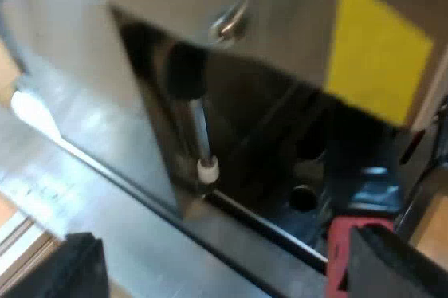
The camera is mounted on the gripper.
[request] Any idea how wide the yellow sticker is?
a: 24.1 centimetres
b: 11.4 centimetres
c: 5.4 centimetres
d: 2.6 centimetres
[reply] d
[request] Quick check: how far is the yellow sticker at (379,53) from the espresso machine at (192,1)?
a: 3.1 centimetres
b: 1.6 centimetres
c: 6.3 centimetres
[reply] c
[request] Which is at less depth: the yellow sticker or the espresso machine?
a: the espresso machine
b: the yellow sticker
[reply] b
